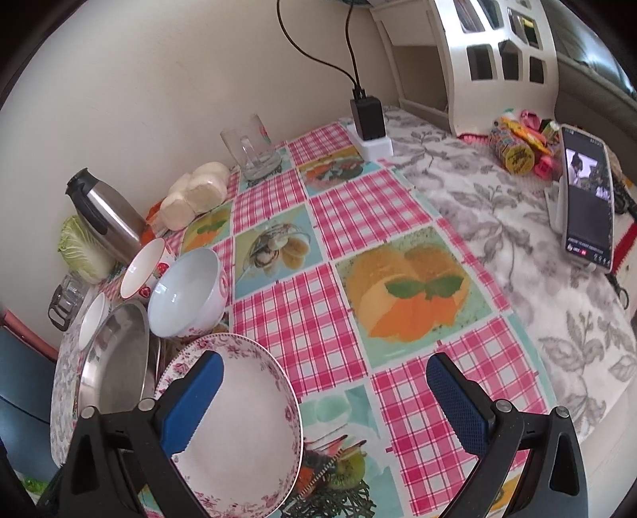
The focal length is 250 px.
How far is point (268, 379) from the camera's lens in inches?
7.52

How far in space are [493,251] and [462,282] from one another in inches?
2.05

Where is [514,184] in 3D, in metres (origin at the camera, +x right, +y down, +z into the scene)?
(0.252, -0.127, 0.230)

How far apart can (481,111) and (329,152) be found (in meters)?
0.299

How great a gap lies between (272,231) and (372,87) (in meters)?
0.493

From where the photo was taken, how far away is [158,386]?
19.9 centimetres

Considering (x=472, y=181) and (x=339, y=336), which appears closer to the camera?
(x=339, y=336)

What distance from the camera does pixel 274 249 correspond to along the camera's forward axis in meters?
0.294

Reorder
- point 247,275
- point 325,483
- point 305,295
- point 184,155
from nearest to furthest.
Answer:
point 325,483 → point 305,295 → point 247,275 → point 184,155

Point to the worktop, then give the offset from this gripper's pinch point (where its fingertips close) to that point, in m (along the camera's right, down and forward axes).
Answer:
[398, 223], offset (0.082, -0.099, 0.125)

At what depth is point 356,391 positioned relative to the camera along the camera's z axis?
17.4 centimetres

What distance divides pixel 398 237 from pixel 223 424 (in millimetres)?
252

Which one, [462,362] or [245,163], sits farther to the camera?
[245,163]

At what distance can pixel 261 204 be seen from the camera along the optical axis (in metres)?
0.358

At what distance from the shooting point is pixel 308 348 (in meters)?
0.208

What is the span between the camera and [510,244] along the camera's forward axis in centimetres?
19.1

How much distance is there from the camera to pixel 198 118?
0.439 meters

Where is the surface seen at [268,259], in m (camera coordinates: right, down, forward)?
(-0.065, -0.026, 0.289)
